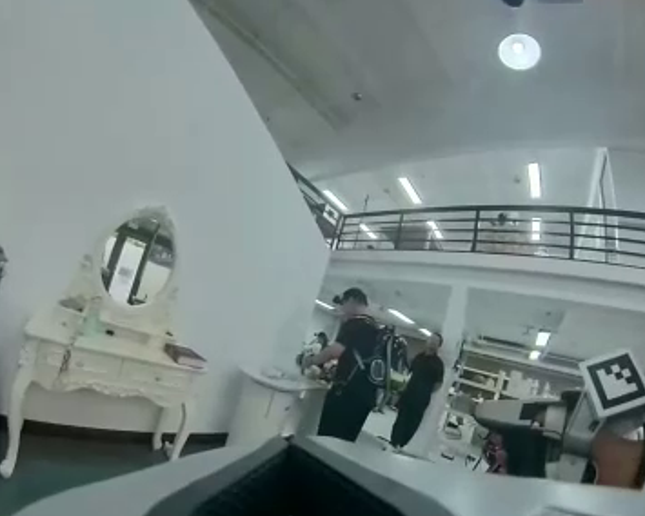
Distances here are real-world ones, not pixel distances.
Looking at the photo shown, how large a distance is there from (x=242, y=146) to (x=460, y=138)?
424.4 centimetres

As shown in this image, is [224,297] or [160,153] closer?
[160,153]

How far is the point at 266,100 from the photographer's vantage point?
5.27m

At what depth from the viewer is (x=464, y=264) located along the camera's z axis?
3654 mm

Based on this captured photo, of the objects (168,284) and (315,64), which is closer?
(168,284)

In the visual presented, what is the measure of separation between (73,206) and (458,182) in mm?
5885

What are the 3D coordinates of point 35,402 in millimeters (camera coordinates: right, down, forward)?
(-1681, 790, 944)

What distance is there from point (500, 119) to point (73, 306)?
18.955 feet

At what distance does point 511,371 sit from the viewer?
3.14 metres

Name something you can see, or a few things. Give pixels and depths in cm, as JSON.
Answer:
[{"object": "white dressing table", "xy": [106, 355], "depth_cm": 102.0}]

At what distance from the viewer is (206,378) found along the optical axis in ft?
6.03

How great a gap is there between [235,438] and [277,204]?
76.32 inches

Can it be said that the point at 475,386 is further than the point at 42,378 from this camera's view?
Yes

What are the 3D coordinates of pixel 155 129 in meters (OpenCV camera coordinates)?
(-1.037, -0.876, 1.549)

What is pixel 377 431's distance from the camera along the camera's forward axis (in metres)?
3.74

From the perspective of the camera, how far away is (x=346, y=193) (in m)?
6.62

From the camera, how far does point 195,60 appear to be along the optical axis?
1.73 meters

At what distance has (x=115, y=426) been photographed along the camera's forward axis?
4.266 feet
